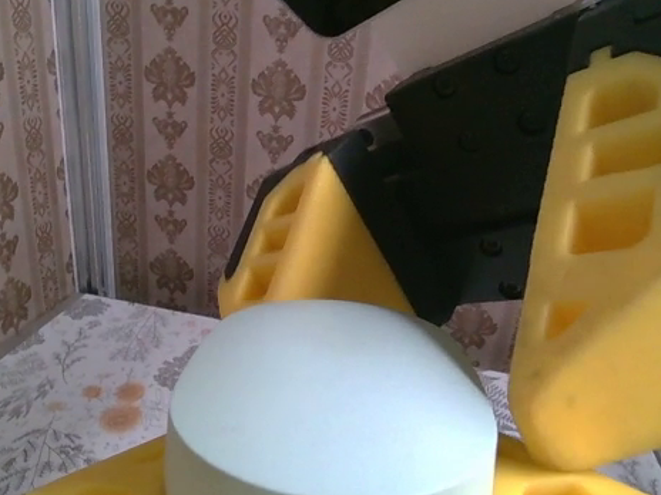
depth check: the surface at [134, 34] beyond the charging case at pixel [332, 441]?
yep
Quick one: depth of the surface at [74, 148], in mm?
Looking through the camera, the surface at [74, 148] is about 719 mm away.
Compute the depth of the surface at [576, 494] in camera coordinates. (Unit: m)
The z-distance from the camera to the surface at [576, 494] is 0.07 m.
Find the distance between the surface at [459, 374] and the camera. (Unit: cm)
In camera coordinates, the surface at [459, 374] has a depth of 7 cm.
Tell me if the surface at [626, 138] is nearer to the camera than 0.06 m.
nope
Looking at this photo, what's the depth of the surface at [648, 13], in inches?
The distance from the camera to the surface at [648, 13] is 4 in.
